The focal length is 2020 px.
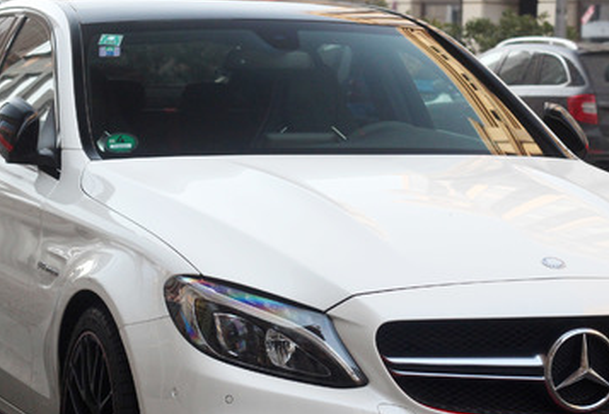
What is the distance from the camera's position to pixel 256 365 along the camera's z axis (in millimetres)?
4606

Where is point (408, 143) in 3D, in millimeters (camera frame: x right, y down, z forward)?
(318, -193, 6165)

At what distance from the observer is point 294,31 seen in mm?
6440

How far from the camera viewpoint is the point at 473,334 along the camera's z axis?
4.65 metres

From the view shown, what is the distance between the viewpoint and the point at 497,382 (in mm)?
4620

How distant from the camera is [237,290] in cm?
470

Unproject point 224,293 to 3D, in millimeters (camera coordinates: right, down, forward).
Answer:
(-187, 203, 4698)

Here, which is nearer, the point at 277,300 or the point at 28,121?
the point at 277,300

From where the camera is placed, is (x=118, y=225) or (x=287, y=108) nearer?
(x=118, y=225)

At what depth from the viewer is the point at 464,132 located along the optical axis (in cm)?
632

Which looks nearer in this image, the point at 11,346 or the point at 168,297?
the point at 168,297

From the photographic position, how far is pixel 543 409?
183 inches

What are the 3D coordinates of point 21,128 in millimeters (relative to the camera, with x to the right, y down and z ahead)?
(-817, -226, 5847)

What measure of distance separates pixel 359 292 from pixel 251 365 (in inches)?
11.8

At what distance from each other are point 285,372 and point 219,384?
0.51ft

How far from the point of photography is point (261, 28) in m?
6.43

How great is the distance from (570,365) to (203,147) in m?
1.69

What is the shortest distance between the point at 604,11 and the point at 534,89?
21.9m

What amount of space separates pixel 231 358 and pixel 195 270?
10.6 inches

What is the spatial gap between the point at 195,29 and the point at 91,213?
115 centimetres

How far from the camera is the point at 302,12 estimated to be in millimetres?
6598
